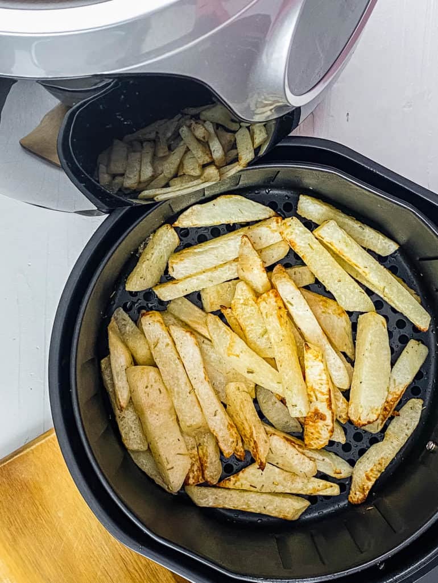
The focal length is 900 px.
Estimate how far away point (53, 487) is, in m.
0.517
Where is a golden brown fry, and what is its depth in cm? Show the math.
Location: (206, 392)
Opposite edges: (175, 326), (232, 453)
Apparent size = sqrt((232 - 175)**2 + (453 - 326)**2) = 139 px
Physical size ~ 7.5 cm
Distance from the camera = focal length * physical size / apparent size = 900 * 7.5 / 139 = 48.6 cm
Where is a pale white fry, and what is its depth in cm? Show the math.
Location: (209, 277)
Opposite edges: (157, 295), (281, 250)
Apparent size = sqrt((281 - 157)**2 + (295 - 250)**2) = 132 px
Physical size ~ 7.2 cm
Distance from the camera = focal length * physical size / apparent size = 900 * 7.2 / 132 = 49.1 cm
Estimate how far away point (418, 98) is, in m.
0.552
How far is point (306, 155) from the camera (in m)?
0.487
